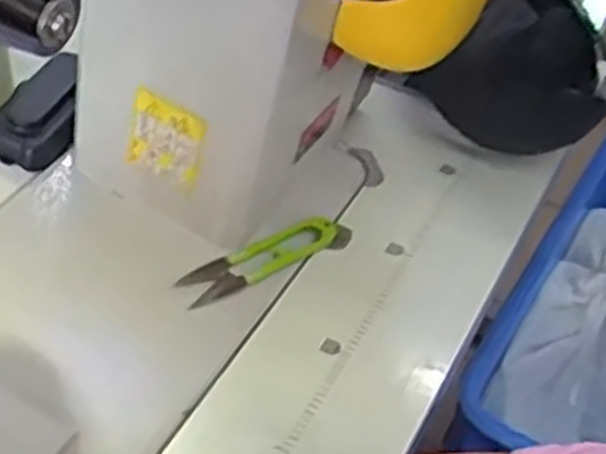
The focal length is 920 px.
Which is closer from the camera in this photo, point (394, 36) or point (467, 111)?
point (394, 36)

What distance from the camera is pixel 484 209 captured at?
2.106ft

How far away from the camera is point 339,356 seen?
547 mm

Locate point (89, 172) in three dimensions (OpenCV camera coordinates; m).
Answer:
(-0.139, -0.035, 0.593)

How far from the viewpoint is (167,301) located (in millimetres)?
552

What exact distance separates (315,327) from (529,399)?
0.33 meters

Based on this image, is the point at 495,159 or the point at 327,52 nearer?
the point at 327,52

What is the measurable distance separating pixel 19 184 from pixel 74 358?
0.467ft

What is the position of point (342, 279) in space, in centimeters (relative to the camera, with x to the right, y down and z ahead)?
(2.5, 3.4, 58.7)

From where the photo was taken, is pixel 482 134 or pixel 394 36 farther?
pixel 482 134

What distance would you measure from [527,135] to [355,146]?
0.12 meters

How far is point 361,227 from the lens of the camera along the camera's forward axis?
0.63 metres

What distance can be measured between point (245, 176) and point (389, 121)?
5.07 inches

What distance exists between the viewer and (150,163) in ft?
1.86

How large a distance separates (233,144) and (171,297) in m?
0.12

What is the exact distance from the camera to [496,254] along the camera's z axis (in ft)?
2.00

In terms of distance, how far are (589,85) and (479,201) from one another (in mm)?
130

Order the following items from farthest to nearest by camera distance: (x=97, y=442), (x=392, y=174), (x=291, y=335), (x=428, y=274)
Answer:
(x=392, y=174)
(x=428, y=274)
(x=291, y=335)
(x=97, y=442)

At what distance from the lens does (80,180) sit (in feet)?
1.95

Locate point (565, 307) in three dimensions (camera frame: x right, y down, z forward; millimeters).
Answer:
(246, 76, 876)

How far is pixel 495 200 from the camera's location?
64.9cm

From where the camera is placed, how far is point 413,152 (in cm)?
68.6

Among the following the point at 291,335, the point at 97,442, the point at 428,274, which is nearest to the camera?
the point at 97,442
